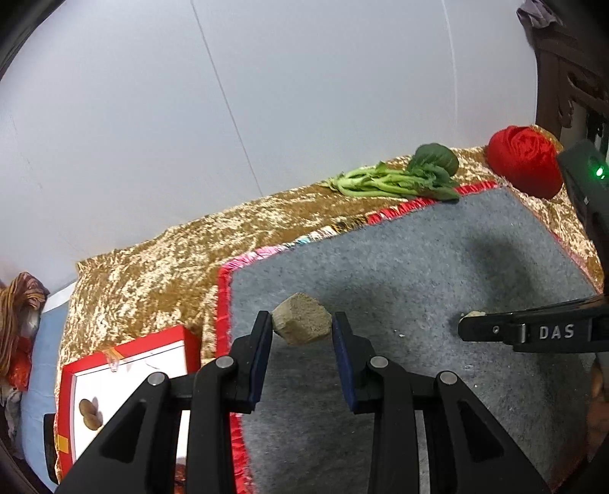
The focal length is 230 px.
Between the gold cloth at (152, 266) and the grey mat at (419, 274), which is at greater depth?
a. the gold cloth
b. the grey mat
Answer: a
In terms of depth, which comes first from the camera: the spot at (443, 330) or the red-rimmed white tray at (129, 365)?
a. the spot at (443, 330)
b. the red-rimmed white tray at (129, 365)
Answer: a
The spot at (257, 256) is it farther from camera than the spot at (291, 293)?
a. Yes
b. No
Answer: a
What is the depth value of the spot at (279, 319)?
a. 0.077 m
b. 0.160 m
c. 0.111 m
d. 0.230 m
Answer: c
Depth estimate for the spot at (446, 231), please.
a. 0.221 m
b. 0.801 m
c. 1.522 m
d. 0.421 m
Answer: a
